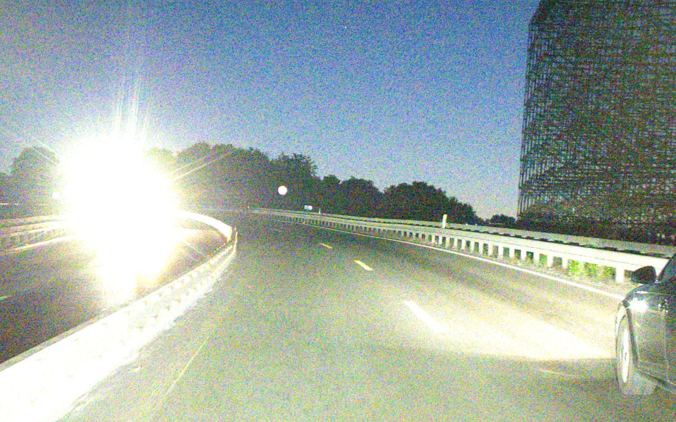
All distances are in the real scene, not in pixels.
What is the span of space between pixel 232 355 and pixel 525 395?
154 inches

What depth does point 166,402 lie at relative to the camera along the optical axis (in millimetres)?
11914

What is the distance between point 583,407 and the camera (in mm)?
11716

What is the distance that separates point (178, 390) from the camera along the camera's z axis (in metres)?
12.6

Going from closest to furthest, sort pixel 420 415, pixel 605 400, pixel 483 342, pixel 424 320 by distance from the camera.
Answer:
pixel 420 415
pixel 605 400
pixel 483 342
pixel 424 320

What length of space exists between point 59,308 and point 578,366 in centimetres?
933

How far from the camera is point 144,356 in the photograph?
48.8 ft

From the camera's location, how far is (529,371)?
14.3m

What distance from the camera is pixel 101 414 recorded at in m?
11.2

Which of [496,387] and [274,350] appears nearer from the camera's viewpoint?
[496,387]

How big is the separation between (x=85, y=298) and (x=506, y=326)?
775cm

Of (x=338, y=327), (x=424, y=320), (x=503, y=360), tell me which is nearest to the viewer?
(x=503, y=360)

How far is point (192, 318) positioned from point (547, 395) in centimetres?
831

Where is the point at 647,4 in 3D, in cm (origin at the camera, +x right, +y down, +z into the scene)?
(1272, -845, 6383)

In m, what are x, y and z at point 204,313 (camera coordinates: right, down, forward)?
(-1.83, 1.40, 21.25)

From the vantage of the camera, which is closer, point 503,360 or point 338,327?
point 503,360

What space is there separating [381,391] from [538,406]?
1.40m

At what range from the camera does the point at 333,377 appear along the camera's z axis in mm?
13576

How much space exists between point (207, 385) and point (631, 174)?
5473 cm

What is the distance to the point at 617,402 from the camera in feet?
39.6

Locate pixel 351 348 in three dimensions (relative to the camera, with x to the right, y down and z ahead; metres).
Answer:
(0.14, 1.44, 16.25)

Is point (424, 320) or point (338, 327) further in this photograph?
point (424, 320)

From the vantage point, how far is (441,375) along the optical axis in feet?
46.0
